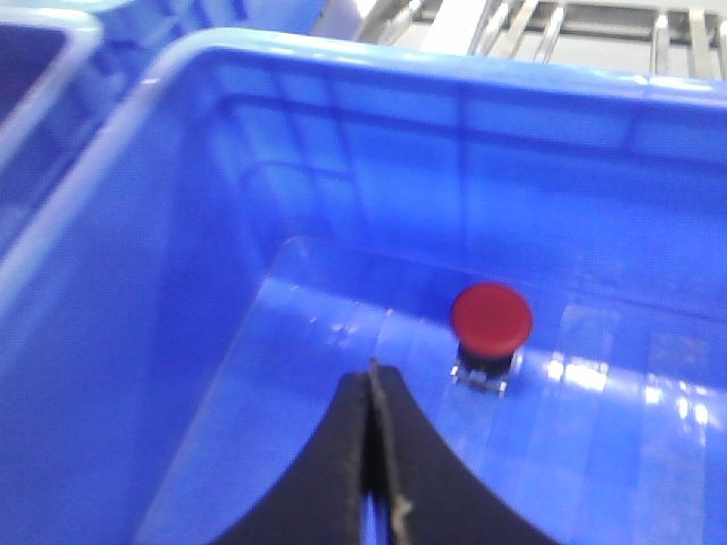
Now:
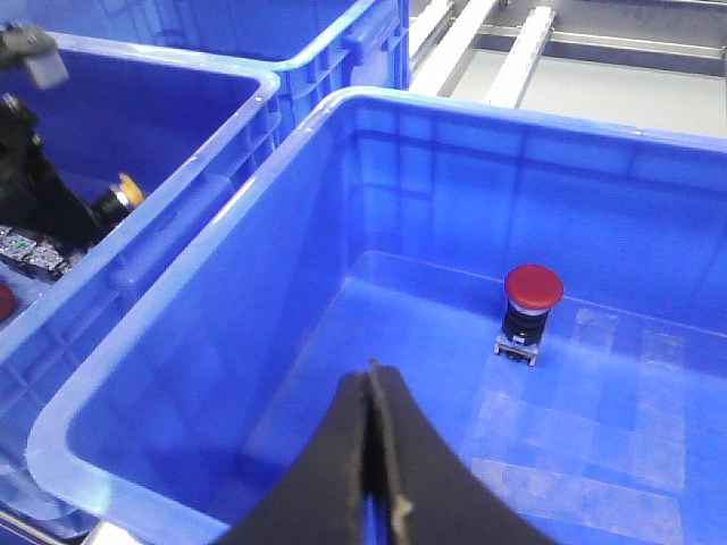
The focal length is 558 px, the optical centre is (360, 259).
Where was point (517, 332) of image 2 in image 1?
[476, 366]
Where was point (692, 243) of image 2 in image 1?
[725, 234]
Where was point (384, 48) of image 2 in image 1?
out of view
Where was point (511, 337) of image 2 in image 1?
[469, 371]
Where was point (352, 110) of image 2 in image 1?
[208, 69]
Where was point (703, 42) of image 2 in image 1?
out of view
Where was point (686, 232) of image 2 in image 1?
[717, 221]
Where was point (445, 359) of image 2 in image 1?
hidden
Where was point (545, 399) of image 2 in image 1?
[519, 445]
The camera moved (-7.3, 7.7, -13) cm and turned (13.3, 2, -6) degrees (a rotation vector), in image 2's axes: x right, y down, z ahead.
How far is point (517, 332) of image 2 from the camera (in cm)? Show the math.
In image 1: (476, 366)
Lens distortion: small
With the camera's turn undone = (476, 366) rotated by (-13.3, -2, 6) degrees = (444, 520)
Parallax in y = 520 − 332 = 188 px
Pixels from centre = 520 − 259 = 261 px
Depth = (focal length × move down − pixels from centre × move ahead) ÷ parallax = (558 × 7.7 − 261 × (-13)) ÷ 188 = (4296.6 − (-3393)) ÷ 188 = 7689.6 ÷ 188 = 40.9 cm
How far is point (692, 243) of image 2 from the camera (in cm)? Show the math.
In image 1: (725, 234)
Lens distortion: small
With the camera's turn undone = (725, 234) rotated by (-13.3, -2, 6) degrees = (700, 402)
Parallax in y = 402 − 243 = 159 px
Pixels from centre = 402 − 259 = 143 px
Depth = (focal length × move down − pixels from centre × move ahead) ÷ parallax = (558 × 7.7 − 143 × (-13)) ÷ 159 = (4296.6 − (-1859)) ÷ 159 = 6155.6 ÷ 159 = 38.7 cm
